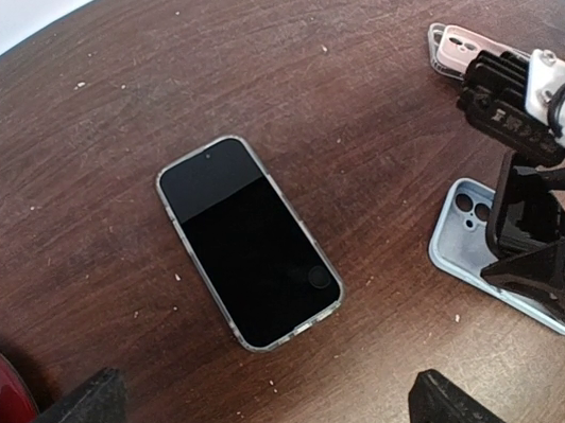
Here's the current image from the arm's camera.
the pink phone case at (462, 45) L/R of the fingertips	right
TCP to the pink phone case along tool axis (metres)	0.300
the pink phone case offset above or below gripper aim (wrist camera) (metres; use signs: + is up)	+0.118
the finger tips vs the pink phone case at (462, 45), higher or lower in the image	lower
